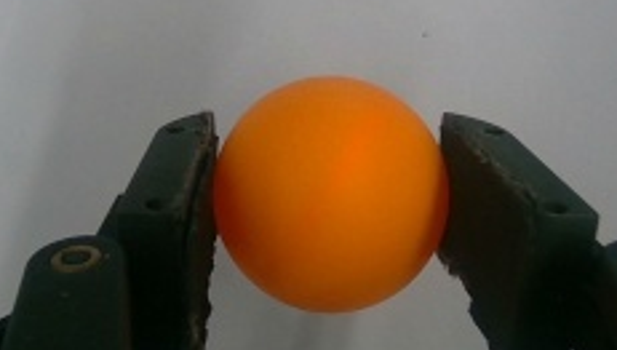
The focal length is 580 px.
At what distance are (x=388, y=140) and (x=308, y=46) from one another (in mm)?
95

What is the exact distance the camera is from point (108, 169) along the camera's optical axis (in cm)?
17.0

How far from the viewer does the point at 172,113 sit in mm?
170

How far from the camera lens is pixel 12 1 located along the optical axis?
17.5 cm

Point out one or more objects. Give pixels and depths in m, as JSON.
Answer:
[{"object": "ball", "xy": [329, 193], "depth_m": 0.077}]

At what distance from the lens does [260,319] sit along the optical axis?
16.6cm

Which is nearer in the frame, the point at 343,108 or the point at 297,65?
the point at 343,108

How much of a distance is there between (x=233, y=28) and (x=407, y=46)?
2.04 inches

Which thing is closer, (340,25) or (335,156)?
(335,156)

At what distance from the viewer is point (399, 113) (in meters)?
0.087

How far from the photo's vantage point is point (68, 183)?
0.171m

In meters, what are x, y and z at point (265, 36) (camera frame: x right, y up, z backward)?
(-0.013, 0.042, -0.170)

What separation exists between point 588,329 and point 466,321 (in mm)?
98

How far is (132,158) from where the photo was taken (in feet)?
0.558

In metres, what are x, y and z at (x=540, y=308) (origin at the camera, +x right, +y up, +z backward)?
(0.027, -0.015, -0.071)

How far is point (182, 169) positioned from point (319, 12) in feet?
0.345

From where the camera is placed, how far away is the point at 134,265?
0.226 ft
